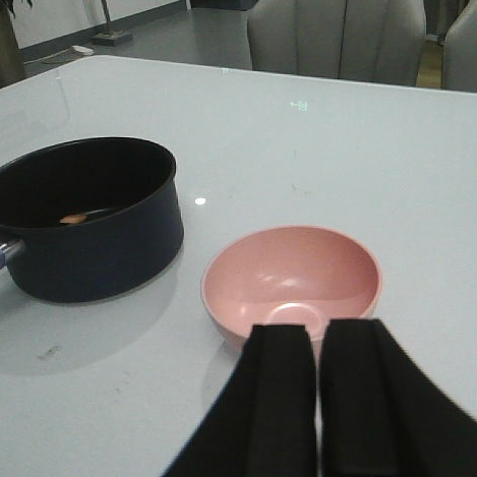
Q1. From this vantage point, how far off is the pot at [69, 248]?
A1. ~39.8 cm.

Q2. Sideways move to line up with the pot at [69, 248], please.
A2. Left 19.0 cm.

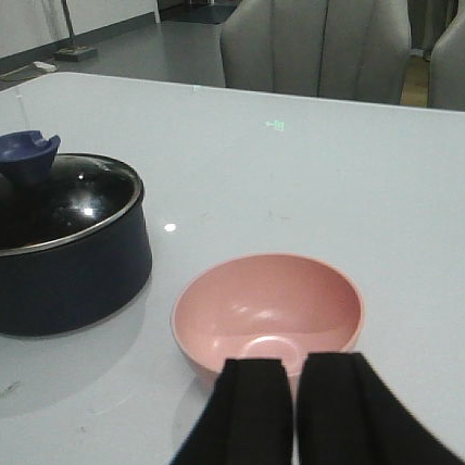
Q3. From this vantage point, how far off is the pot at [44, 243]?
A3. ~39.1 cm.

Q4. Sideways move to line up with the pot at [44, 243], please.
A4. Left 17.7 cm.

